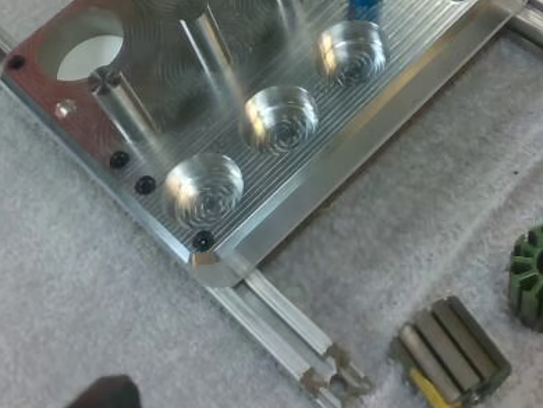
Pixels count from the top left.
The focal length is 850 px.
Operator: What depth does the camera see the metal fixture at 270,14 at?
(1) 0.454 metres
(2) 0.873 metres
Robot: 1
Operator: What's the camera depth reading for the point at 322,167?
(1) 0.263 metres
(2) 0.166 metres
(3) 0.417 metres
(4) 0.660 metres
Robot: 3
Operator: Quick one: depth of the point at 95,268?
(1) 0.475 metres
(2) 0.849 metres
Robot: 1
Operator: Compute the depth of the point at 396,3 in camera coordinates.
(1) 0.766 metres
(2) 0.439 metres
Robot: 2
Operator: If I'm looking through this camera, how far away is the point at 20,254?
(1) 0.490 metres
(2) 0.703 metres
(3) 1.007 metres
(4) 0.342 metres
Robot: 1
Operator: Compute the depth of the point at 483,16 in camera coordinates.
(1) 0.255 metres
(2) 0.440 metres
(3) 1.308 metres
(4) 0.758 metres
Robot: 2
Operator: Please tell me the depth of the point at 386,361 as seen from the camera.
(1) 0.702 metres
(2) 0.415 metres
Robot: 2
